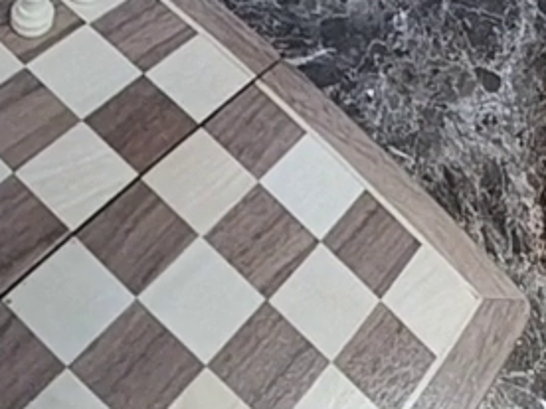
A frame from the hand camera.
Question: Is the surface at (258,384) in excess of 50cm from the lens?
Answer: No

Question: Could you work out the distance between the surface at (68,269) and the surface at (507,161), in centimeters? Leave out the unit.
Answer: 22.1

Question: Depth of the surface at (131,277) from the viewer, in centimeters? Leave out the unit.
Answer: 20.7

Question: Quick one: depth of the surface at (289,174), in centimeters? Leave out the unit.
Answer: 24.3

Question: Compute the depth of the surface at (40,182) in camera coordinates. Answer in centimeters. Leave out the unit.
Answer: 20.8

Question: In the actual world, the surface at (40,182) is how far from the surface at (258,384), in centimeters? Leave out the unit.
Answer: 9.4

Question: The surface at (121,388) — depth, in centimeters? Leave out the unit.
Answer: 19.2

